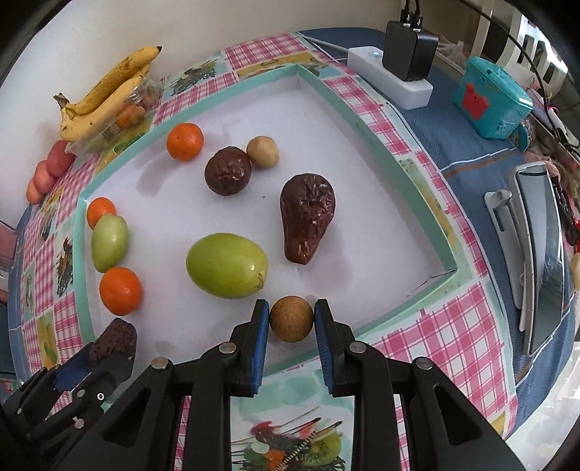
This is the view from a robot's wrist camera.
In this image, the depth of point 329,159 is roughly 0.163 meters.
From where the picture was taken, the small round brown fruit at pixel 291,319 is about 0.114 meters away.
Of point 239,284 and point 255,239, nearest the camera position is point 239,284.
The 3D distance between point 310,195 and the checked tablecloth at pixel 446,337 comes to 0.136 meters.
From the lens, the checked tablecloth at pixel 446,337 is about 0.120 meters away.
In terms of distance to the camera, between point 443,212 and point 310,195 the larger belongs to point 443,212.
